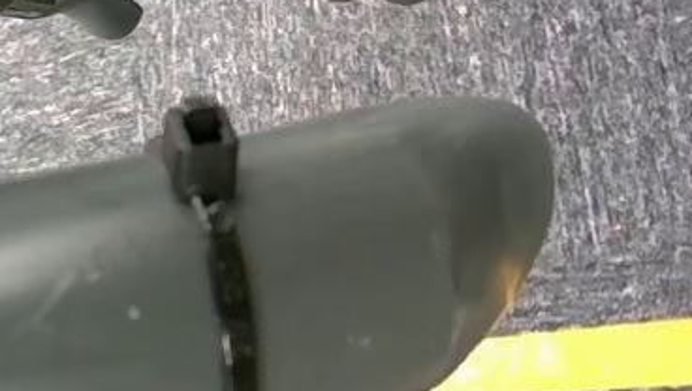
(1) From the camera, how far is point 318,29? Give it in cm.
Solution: 69.2 centimetres.
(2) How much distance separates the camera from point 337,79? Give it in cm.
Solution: 67.7 centimetres, roughly.
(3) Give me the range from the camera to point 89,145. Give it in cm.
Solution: 78.9 centimetres.
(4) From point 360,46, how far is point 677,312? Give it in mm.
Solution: Best guess: 304 millimetres.
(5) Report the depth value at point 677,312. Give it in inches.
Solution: Roughly 21.8 inches from the viewpoint.
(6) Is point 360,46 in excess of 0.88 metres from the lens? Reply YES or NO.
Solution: NO
